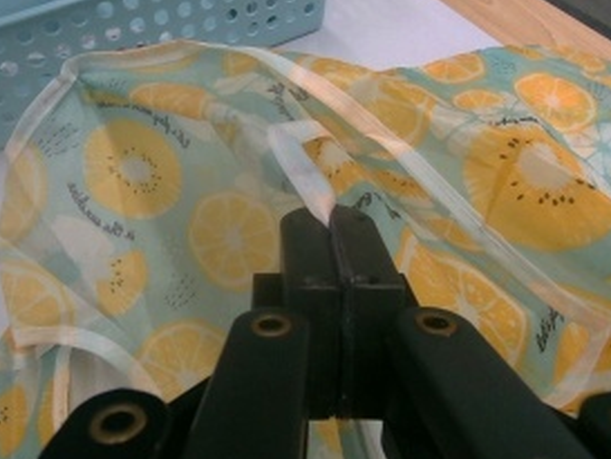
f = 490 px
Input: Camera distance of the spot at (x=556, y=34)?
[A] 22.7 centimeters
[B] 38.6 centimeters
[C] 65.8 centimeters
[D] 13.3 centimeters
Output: B
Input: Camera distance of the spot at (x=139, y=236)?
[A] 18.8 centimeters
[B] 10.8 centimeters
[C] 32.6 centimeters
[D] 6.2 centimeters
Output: A
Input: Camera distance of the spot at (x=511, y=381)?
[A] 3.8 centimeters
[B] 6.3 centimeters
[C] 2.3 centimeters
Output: B
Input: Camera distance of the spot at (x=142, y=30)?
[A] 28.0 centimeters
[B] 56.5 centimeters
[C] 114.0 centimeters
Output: A
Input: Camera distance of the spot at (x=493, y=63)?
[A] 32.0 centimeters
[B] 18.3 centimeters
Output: A
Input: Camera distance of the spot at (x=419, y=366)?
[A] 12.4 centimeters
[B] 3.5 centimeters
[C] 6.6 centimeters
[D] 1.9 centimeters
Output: C
